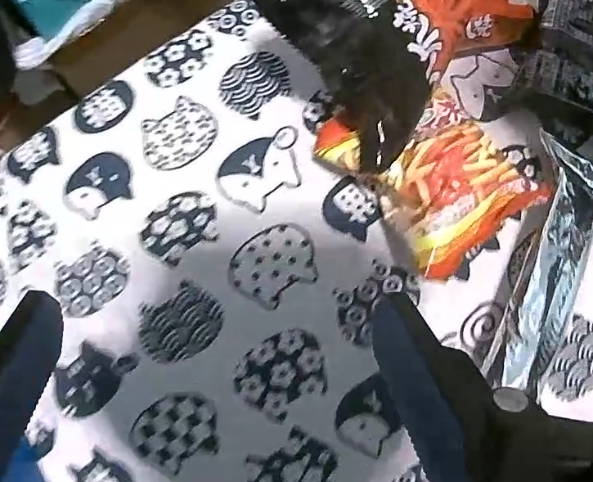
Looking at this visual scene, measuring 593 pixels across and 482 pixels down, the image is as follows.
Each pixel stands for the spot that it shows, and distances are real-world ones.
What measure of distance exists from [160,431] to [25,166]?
0.165m

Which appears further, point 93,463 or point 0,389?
point 93,463

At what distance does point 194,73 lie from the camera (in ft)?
0.852

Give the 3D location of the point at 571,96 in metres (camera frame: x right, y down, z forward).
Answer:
(0.145, -0.067, 0.225)

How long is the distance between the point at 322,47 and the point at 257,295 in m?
0.115

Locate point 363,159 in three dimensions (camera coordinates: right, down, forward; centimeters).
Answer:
(3.0, -3.5, 21.9)

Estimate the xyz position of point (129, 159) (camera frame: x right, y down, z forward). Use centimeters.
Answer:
(-8.9, -4.3, 25.4)

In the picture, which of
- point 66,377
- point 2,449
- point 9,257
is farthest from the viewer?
point 9,257

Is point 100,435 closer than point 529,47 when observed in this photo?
Yes

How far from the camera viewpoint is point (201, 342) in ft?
0.740

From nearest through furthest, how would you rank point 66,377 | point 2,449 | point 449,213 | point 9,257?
point 2,449 → point 449,213 → point 66,377 → point 9,257

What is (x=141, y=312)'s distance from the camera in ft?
0.748

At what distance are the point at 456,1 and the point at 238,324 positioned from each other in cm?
17.2

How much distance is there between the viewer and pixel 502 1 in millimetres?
221

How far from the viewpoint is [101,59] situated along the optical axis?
1.365ft

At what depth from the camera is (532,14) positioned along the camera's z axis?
235mm

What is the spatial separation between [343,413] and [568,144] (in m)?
0.179

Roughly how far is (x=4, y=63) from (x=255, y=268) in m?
0.292

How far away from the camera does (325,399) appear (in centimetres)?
21.6

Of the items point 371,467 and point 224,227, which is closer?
point 371,467

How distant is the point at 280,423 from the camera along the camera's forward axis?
0.697 ft

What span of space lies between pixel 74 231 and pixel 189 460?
0.129 m

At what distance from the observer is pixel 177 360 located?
0.221 meters
